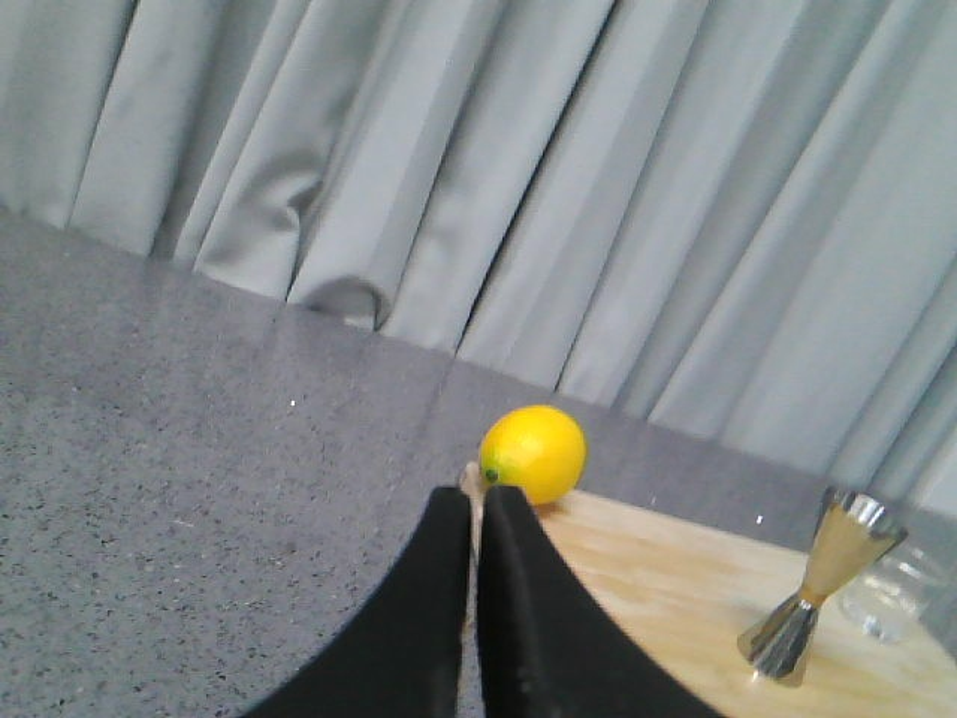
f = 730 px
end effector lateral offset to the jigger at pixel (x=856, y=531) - right: 209 millimetres
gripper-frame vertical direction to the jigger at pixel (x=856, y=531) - down
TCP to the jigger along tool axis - 241 millimetres
